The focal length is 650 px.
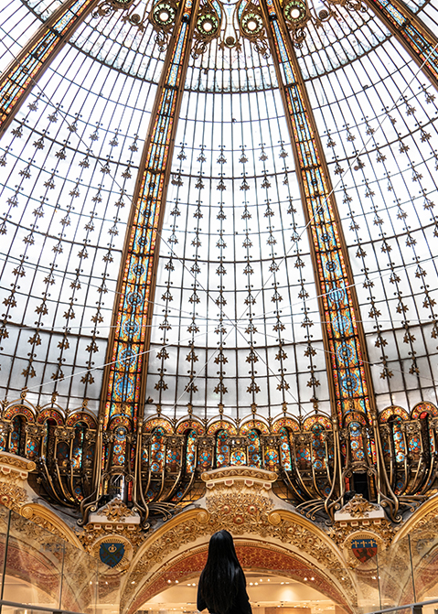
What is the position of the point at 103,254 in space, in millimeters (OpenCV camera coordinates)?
(-3992, -1791, 22972)

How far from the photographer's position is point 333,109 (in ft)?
73.1

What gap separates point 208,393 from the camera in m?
23.4

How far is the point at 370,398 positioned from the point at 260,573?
6.88m

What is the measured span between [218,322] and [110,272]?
13.8ft

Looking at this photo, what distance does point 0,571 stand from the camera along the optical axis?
155 inches

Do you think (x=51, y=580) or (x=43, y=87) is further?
(x=43, y=87)

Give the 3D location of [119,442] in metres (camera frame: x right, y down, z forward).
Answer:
(-3.34, 4.54, 21.80)

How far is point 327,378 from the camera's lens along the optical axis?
22.9 metres

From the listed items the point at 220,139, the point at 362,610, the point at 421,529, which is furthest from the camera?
the point at 220,139

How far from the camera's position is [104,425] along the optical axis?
22111mm

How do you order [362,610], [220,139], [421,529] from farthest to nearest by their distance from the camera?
[220,139], [362,610], [421,529]

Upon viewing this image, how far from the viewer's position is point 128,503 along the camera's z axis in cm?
2102

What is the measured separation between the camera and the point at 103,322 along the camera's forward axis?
75.1 feet

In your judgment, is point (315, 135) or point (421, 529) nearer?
point (421, 529)

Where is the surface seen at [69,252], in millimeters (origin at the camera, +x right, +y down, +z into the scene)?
(-5073, -1852, 22598)

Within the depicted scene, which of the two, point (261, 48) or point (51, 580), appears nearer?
point (51, 580)

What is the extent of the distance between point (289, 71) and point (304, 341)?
29.8 ft

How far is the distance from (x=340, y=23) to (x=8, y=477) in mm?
17424

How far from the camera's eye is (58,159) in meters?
21.9

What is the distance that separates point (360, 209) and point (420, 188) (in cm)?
205

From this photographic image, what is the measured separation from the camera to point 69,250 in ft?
74.0

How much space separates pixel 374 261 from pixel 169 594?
42.1 ft
